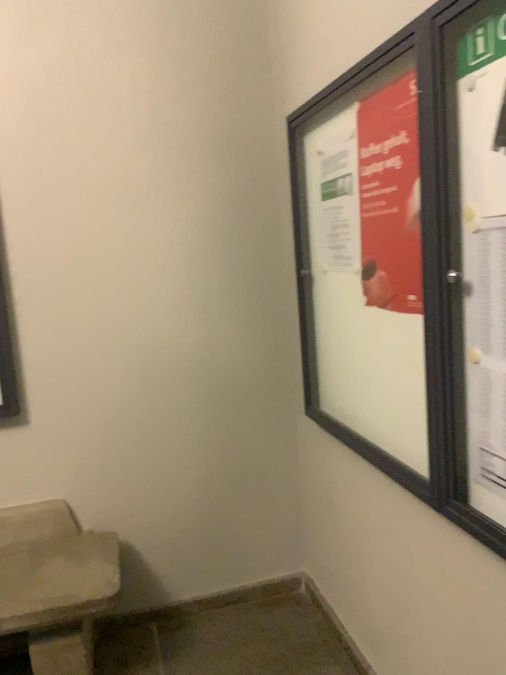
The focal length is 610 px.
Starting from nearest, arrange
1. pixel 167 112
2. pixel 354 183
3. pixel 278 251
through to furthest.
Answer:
pixel 354 183 < pixel 167 112 < pixel 278 251

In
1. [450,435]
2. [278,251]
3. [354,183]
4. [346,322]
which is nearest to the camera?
[450,435]

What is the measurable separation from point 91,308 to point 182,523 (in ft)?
3.26

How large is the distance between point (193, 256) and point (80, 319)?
1.70 feet

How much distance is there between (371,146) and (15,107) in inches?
54.2

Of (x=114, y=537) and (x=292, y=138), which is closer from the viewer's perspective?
(x=292, y=138)

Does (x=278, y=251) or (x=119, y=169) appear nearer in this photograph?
(x=119, y=169)

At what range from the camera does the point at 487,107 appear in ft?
3.91

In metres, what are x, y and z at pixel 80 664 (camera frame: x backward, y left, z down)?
(-2.08, 0.59, 1.12)

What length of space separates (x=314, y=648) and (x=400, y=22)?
2136 mm

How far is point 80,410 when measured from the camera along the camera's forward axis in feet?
8.01

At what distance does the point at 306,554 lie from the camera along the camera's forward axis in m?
2.75

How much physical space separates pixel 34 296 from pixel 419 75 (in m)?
1.64

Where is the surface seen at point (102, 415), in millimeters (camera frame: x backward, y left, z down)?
(-2466, 611, 318)

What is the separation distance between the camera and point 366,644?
2.16m

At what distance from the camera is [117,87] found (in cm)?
232

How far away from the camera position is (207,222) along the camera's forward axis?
8.13 feet

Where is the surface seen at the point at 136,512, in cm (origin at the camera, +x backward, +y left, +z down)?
(-255, 49, 73)

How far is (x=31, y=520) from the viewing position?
7.81 ft

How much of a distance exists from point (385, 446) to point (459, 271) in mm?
693

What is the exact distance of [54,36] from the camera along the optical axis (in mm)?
2249

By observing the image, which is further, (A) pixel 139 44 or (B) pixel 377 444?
(A) pixel 139 44

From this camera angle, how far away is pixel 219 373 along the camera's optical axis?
8.41ft
